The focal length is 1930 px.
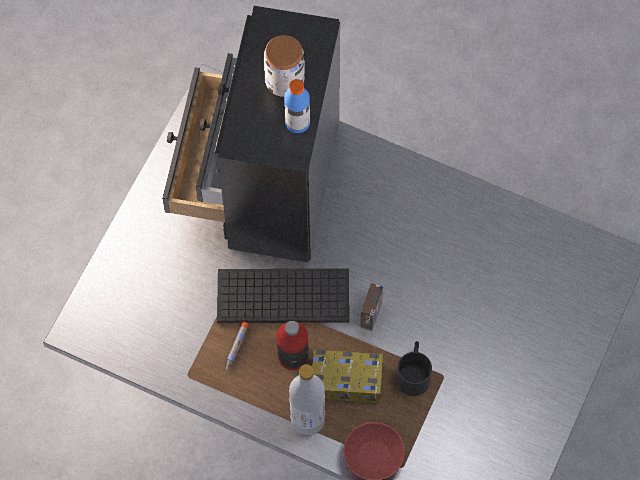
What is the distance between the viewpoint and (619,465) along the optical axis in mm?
4994

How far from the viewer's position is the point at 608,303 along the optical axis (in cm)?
441.1

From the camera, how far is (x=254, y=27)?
4.180 m

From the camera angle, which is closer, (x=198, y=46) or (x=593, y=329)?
(x=593, y=329)

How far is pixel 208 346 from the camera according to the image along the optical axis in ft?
14.342

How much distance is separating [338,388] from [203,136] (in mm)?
681

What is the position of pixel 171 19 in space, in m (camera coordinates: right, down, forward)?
(-0.427, -0.634, 5.557)

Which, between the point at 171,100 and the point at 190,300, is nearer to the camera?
the point at 190,300

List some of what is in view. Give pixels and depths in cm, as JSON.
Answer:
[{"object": "keyboard", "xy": [283, 295], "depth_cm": 440.4}]

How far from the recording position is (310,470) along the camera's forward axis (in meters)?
4.993

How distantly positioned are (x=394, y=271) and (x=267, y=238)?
30.8 cm

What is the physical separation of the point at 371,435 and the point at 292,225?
496mm

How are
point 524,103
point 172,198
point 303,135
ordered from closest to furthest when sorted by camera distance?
point 303,135
point 172,198
point 524,103

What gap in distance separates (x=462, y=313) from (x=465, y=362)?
11.9 cm

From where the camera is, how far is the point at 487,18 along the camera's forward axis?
5553mm

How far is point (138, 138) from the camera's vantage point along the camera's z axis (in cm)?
539.7

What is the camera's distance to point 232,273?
4.428m

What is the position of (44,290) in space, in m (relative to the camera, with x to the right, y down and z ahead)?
(-0.742, 0.136, 5.207)
